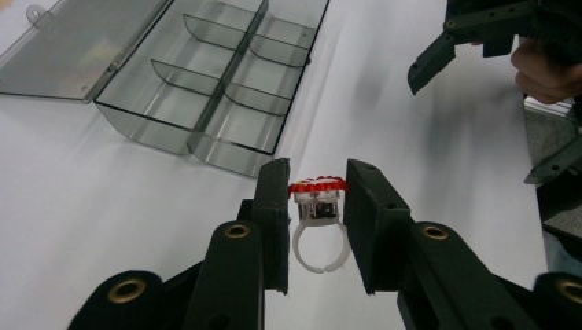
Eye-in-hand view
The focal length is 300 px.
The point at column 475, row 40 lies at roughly one hundred ninety-six millimetres from the camera.
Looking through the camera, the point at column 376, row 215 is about seventy-three millimetres away.
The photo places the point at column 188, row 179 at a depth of two hundred nineteen millimetres.
